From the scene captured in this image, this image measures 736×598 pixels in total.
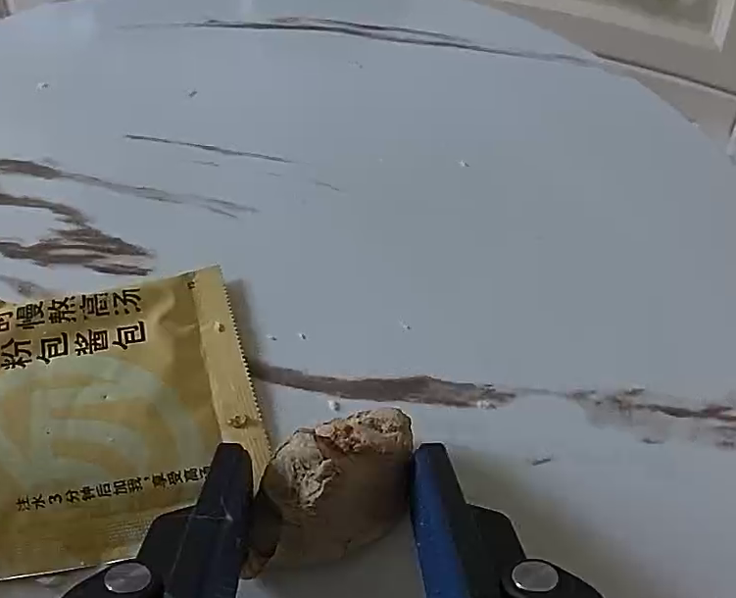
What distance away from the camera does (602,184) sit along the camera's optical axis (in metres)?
0.203

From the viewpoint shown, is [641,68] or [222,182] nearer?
[222,182]

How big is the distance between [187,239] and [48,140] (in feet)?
0.329

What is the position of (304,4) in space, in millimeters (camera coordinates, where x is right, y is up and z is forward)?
(-34, 166, 313)

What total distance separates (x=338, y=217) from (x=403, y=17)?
0.171 meters

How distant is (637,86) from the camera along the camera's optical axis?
0.852ft

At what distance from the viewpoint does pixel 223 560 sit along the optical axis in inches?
3.18

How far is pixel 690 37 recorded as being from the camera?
0.602 meters

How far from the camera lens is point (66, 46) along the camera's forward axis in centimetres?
29.0

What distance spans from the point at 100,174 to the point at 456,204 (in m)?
0.127

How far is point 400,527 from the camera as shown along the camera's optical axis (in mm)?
121

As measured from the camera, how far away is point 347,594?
111 millimetres

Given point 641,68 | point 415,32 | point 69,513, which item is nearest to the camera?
point 69,513

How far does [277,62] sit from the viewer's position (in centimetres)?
26.2

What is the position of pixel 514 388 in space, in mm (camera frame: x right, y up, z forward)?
(36, -22, 145)

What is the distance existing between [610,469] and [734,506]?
1.39 inches

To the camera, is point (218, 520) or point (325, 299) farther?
point (325, 299)
